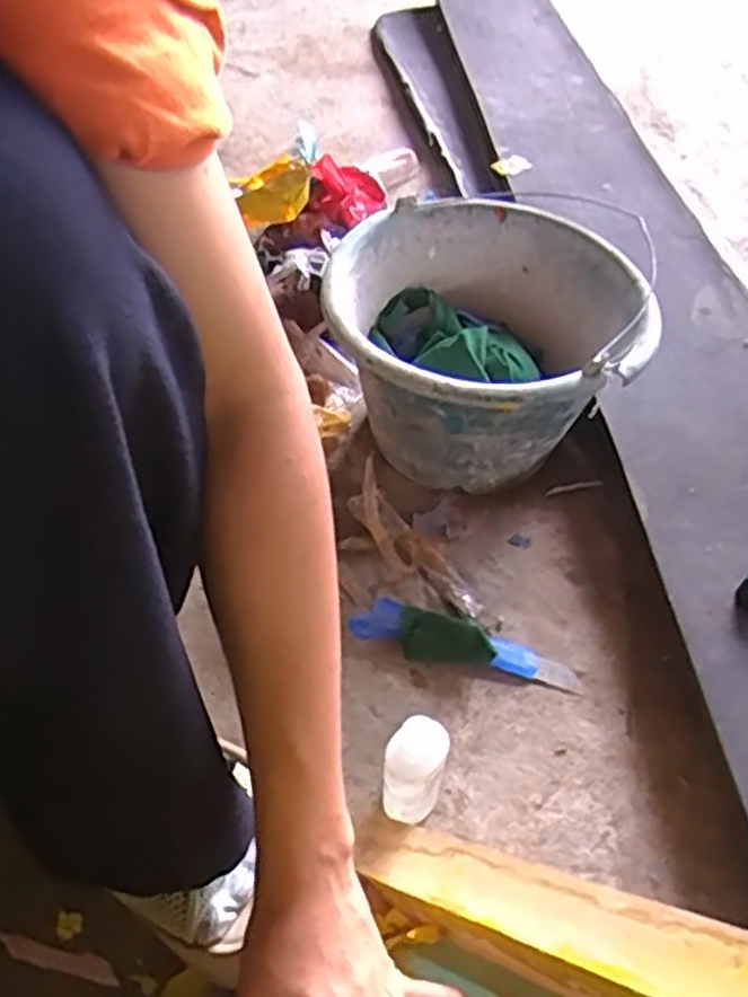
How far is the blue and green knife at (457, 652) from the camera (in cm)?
56.7
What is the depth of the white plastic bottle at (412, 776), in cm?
46.7
